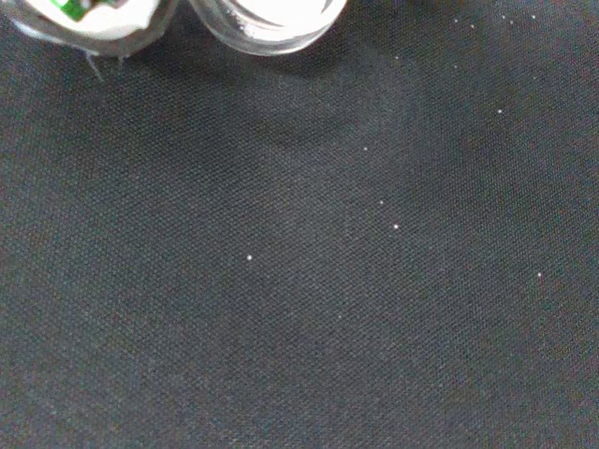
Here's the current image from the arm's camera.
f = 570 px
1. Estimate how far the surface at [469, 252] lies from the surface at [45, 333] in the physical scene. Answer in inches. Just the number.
3.5
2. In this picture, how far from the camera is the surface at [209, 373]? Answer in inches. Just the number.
4.3
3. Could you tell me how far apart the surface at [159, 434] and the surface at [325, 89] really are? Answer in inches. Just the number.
3.2
